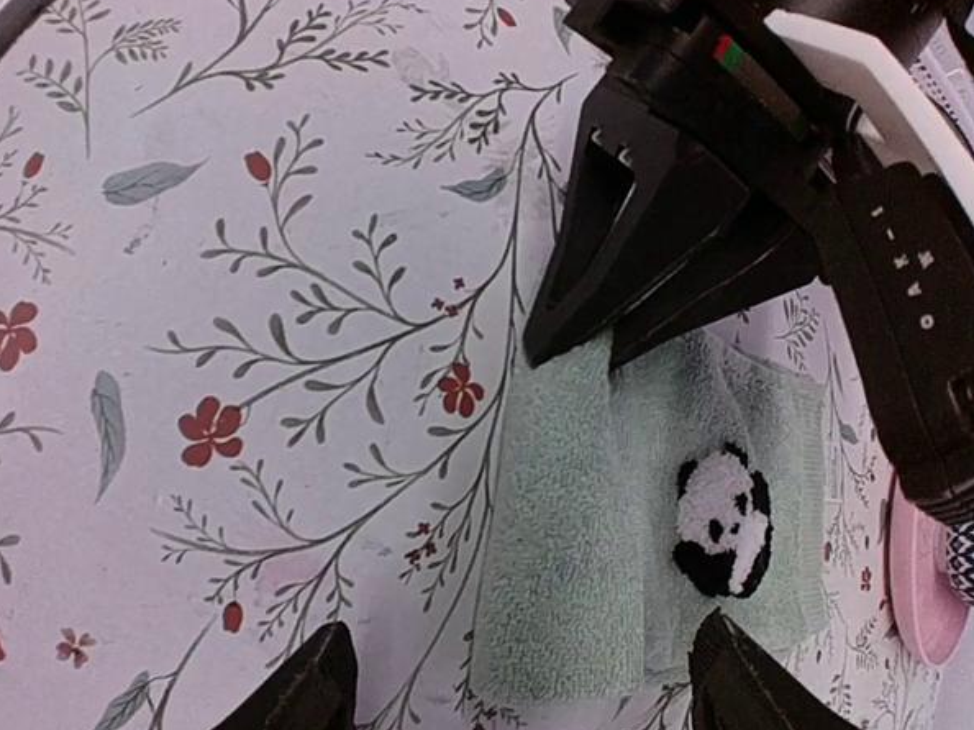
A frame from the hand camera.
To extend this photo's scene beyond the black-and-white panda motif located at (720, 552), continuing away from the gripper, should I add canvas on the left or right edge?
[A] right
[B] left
[A]
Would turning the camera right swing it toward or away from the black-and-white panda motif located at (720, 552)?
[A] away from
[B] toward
[B]
